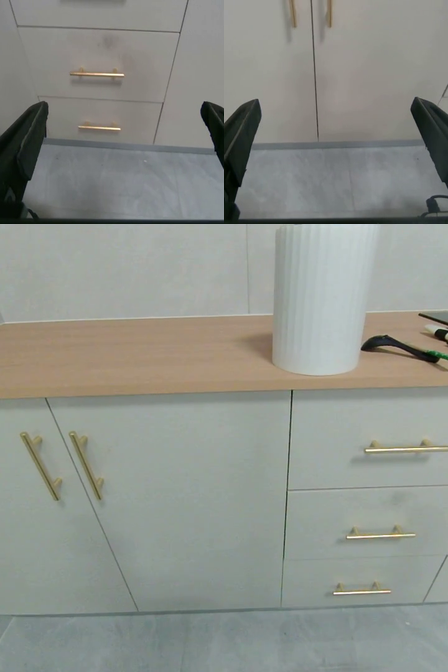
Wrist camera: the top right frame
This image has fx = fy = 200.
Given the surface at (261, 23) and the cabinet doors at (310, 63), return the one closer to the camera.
the surface at (261, 23)
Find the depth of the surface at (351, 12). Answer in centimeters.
approx. 44.8 cm
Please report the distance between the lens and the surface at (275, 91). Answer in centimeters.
approx. 57.7 cm
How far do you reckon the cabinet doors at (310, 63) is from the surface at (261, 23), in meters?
approx. 0.146 m
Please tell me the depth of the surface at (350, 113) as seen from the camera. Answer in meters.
approx. 0.666 m
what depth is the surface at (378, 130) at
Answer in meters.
approx. 0.732 m
